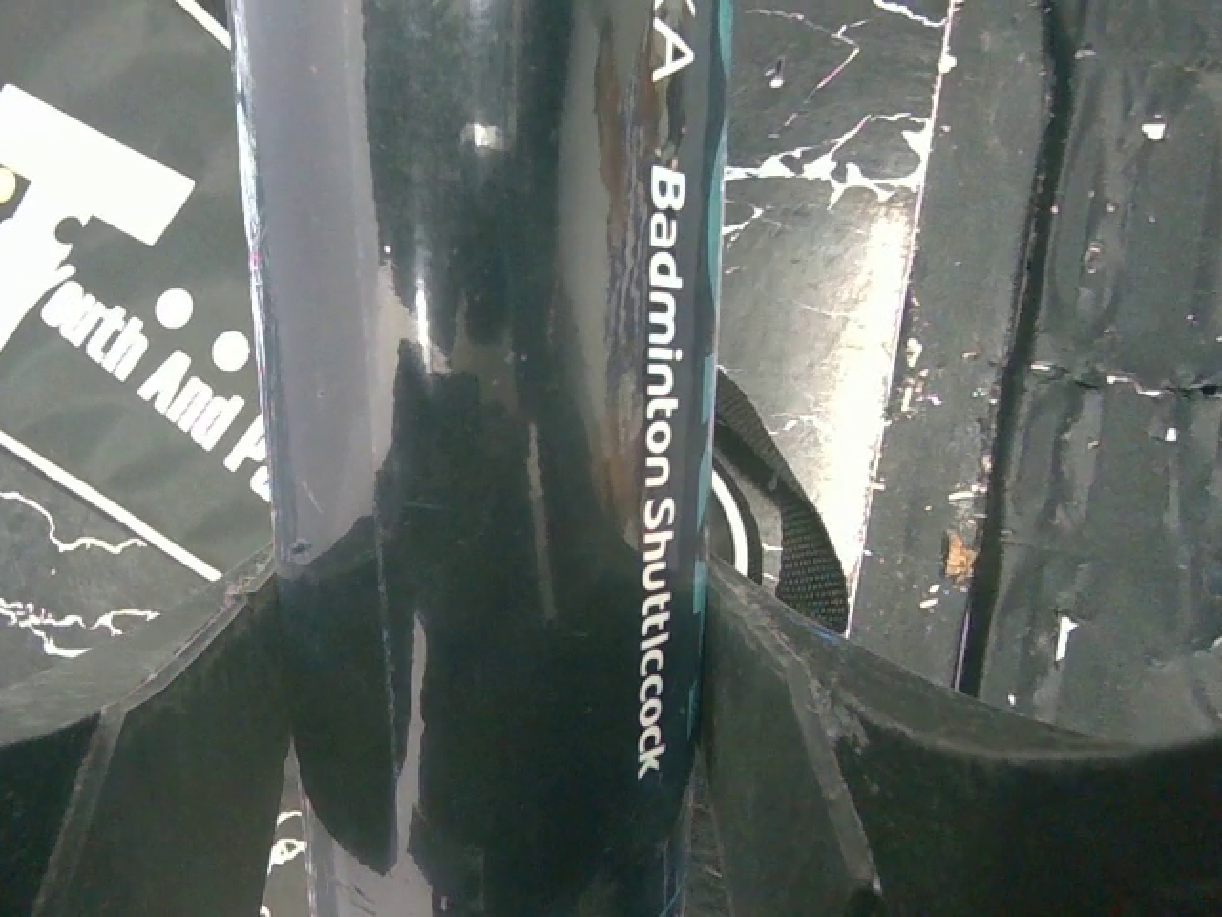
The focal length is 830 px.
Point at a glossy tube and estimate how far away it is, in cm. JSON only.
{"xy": [485, 134], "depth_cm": 8.6}
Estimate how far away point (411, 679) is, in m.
0.102
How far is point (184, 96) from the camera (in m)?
0.278
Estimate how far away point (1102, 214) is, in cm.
24.0
